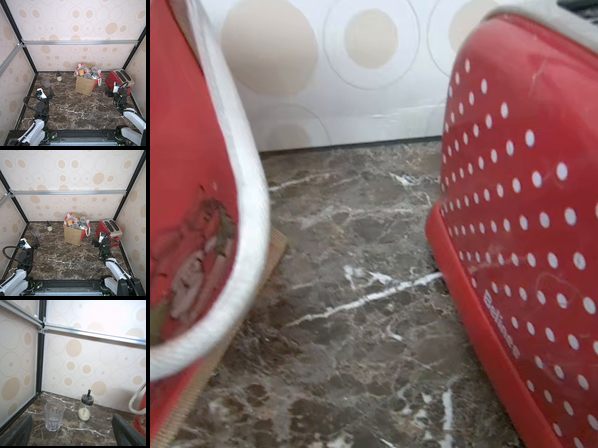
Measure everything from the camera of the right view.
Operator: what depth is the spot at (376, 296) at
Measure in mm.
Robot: Approximately 342mm
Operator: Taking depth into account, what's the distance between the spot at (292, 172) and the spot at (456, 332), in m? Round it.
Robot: Approximately 0.25m
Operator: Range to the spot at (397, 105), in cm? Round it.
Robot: Approximately 51cm
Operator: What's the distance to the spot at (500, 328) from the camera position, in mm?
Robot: Approximately 258mm
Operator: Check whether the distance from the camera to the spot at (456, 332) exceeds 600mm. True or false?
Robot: False
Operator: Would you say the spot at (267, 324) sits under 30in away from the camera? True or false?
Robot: True
